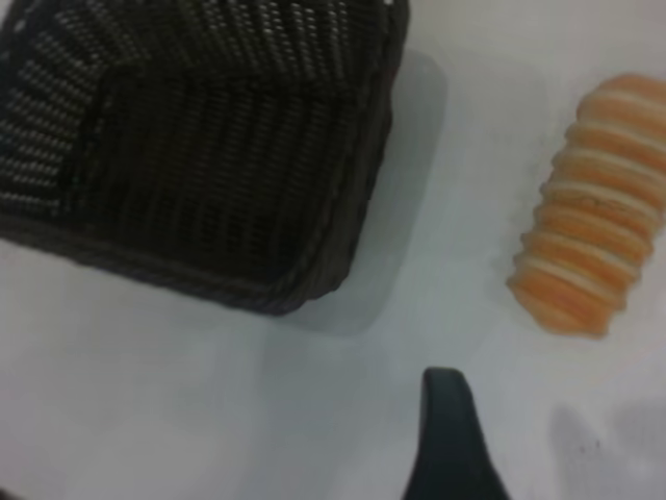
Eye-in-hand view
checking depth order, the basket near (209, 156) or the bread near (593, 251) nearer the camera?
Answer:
bread
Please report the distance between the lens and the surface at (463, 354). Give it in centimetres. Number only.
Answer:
37.5
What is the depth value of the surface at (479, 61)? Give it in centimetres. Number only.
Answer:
42.9
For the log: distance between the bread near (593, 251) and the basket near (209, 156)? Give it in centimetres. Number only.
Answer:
27.4
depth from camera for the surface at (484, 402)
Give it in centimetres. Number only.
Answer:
36.3
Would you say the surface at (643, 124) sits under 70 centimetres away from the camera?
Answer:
yes
